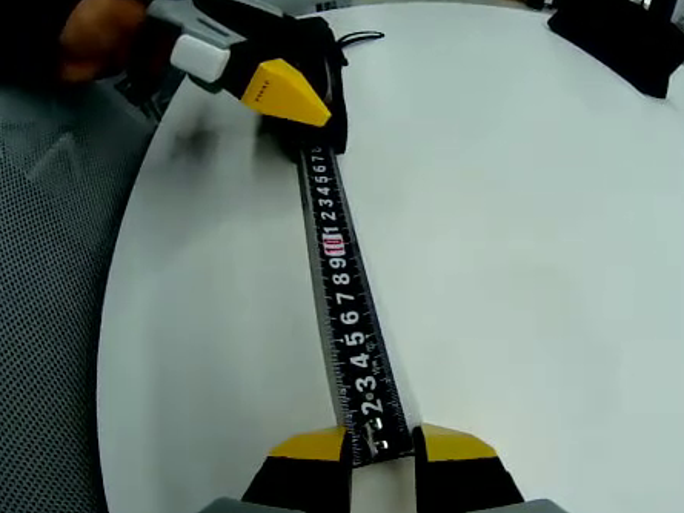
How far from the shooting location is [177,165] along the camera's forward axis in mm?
239

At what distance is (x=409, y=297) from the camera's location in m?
0.153

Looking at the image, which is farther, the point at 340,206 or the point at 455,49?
the point at 455,49

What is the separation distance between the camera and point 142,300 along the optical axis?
0.565ft

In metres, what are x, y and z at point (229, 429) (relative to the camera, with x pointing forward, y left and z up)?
(0.128, 0.053, -0.078)

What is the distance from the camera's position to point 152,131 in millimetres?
289

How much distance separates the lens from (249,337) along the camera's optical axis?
0.152 m

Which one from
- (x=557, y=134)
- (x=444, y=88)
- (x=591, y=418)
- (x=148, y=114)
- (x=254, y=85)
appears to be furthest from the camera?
(x=148, y=114)

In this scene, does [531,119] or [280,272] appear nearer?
[280,272]

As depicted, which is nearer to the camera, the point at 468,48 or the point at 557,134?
the point at 557,134

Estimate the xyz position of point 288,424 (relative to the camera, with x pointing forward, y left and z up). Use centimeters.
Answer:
(12.7, 2.5, -7.3)

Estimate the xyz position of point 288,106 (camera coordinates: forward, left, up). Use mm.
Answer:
(166, 31, 83)

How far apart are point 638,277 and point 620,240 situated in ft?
0.092

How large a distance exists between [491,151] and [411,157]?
0.059m

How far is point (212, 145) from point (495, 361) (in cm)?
25.2

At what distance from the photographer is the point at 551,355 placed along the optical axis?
0.127 metres

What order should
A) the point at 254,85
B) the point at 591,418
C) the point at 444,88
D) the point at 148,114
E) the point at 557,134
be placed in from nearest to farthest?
the point at 591,418 → the point at 254,85 → the point at 557,134 → the point at 444,88 → the point at 148,114

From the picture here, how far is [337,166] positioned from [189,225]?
0.337 feet

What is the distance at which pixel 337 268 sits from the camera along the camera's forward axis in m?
0.153

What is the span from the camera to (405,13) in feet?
1.315

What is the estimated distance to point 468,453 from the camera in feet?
0.254

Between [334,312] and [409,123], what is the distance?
161 mm

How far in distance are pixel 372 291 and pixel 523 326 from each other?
3.01 inches
